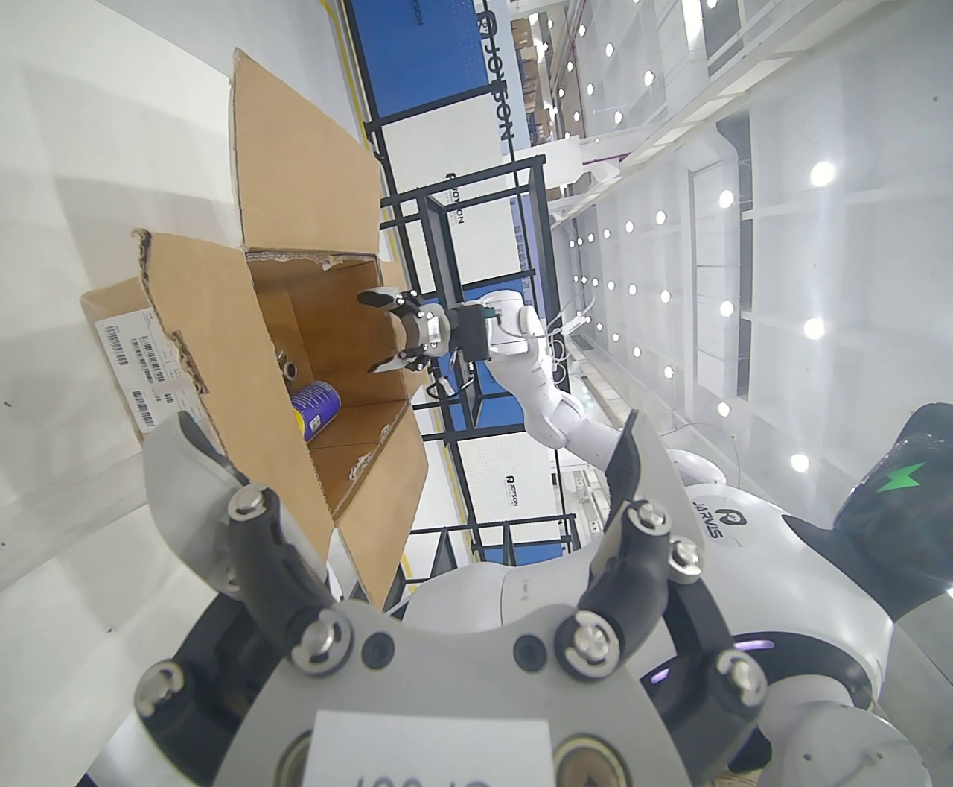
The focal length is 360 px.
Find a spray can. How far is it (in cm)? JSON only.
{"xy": [316, 405], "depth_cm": 46.4}
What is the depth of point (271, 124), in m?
0.239
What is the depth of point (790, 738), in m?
0.276
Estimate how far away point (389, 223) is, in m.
1.419
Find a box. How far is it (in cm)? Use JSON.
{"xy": [292, 176], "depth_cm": 27.4}
